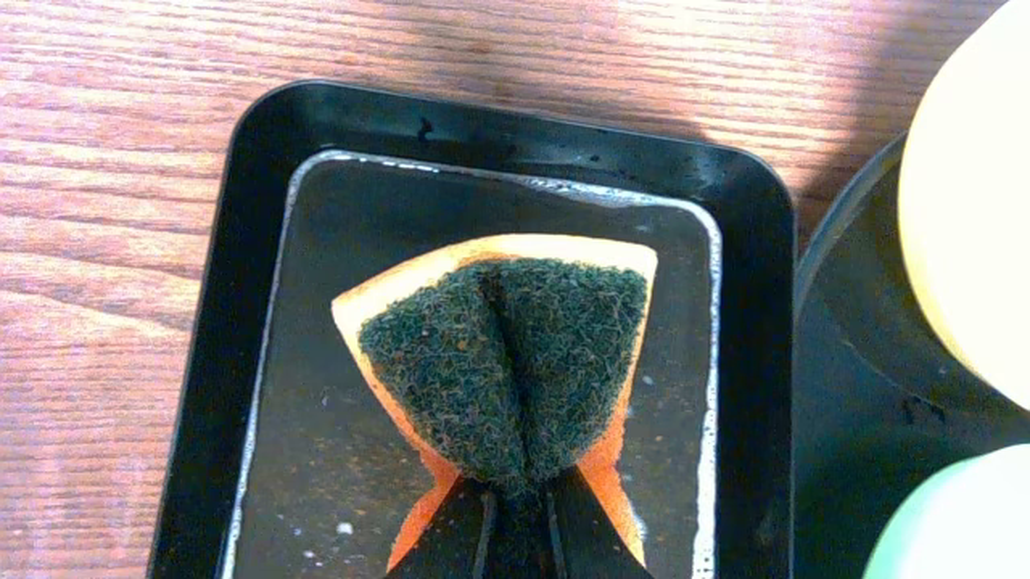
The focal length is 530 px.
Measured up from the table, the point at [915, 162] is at three centimetres.
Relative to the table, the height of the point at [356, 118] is three centimetres.
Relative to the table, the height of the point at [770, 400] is three centimetres.
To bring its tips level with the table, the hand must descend ten centimetres.
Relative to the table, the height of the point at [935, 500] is two centimetres.
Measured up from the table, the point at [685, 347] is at zero centimetres.
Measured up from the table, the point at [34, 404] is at zero centimetres.
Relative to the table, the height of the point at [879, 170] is two centimetres.
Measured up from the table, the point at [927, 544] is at two centimetres.
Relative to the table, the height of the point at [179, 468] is four centimetres.
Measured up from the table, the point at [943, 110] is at four centimetres.
